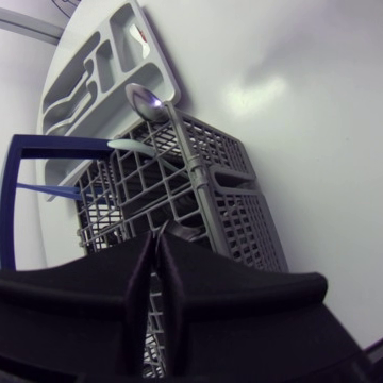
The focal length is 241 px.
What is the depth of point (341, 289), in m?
0.153
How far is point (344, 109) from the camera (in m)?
0.168
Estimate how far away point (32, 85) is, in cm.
86.1
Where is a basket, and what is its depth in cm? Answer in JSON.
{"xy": [243, 202], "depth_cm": 18.0}
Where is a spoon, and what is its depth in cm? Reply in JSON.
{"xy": [148, 103], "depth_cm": 15.5}
